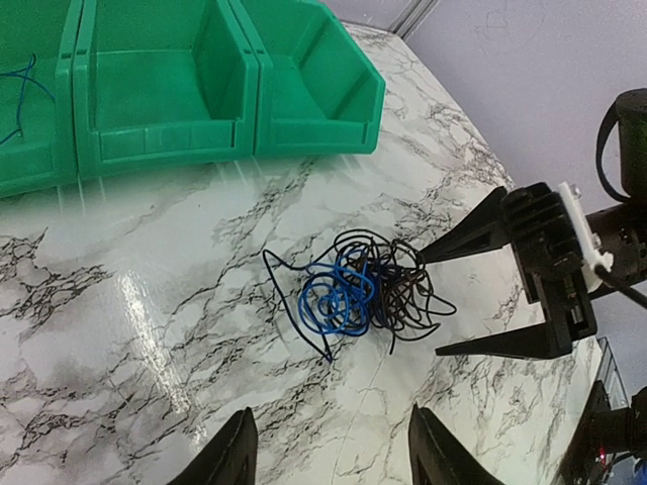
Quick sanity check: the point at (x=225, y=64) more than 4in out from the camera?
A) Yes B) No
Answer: A
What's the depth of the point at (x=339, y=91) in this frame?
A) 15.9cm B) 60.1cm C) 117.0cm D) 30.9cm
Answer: D
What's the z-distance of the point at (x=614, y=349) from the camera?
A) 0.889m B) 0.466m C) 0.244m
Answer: B
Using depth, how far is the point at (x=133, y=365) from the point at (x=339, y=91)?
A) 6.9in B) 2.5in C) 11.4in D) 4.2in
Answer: C
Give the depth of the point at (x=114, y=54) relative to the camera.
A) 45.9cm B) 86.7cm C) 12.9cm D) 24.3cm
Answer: D
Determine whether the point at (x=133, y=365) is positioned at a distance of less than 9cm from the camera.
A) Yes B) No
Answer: B
